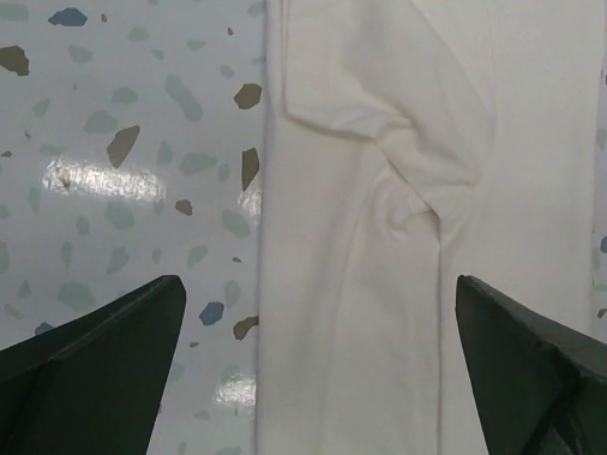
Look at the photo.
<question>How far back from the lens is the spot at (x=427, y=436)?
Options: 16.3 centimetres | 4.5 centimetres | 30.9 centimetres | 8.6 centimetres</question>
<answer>30.9 centimetres</answer>
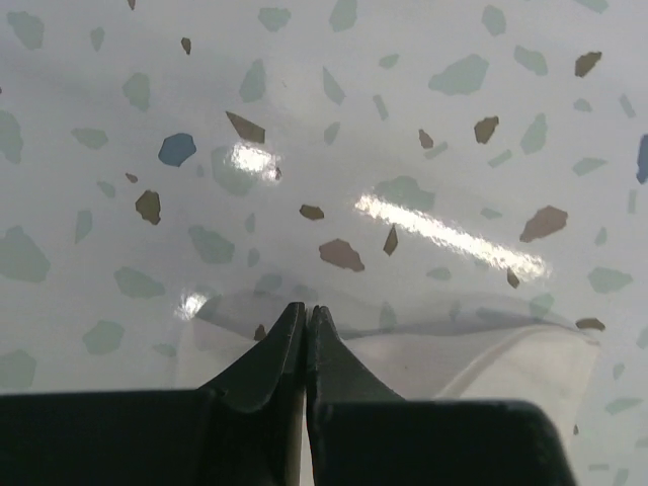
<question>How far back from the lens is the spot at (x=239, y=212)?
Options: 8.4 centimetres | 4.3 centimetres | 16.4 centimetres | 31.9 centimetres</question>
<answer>16.4 centimetres</answer>
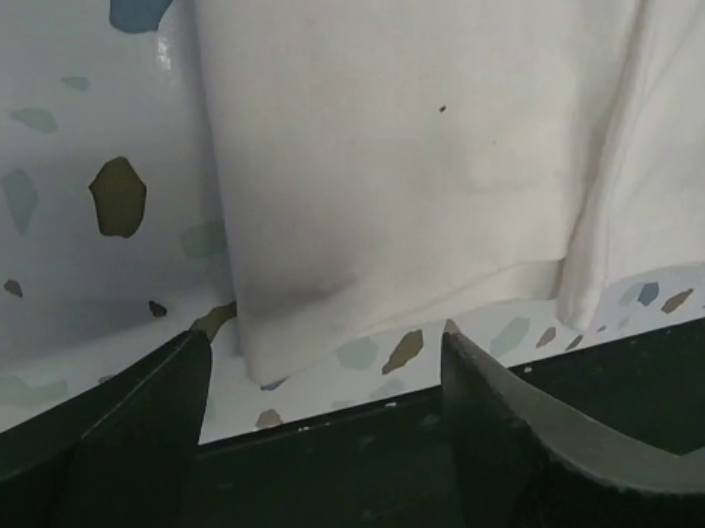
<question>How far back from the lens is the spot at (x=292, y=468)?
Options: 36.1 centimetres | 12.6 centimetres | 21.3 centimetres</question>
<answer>21.3 centimetres</answer>
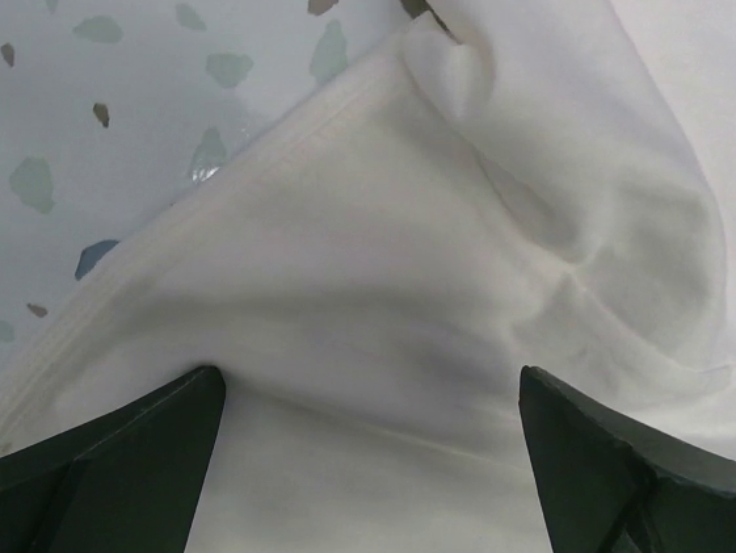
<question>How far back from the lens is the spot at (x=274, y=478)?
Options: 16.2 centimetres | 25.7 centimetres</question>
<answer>16.2 centimetres</answer>
